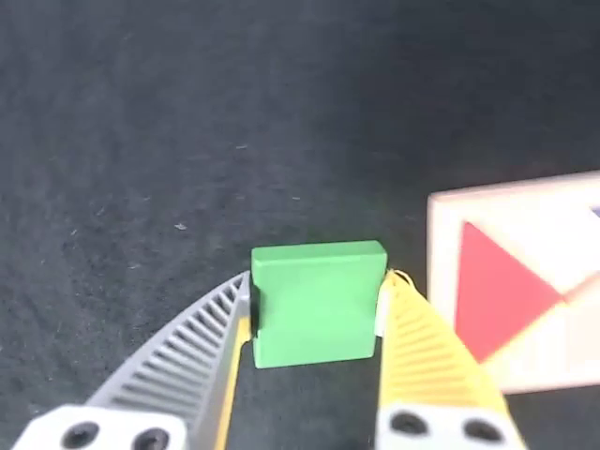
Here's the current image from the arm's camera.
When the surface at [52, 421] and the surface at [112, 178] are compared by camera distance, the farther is the surface at [112, 178].
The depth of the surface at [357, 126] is 15 centimetres.
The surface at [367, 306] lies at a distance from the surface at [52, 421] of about 9 centimetres.
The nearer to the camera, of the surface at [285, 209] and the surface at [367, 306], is the surface at [367, 306].
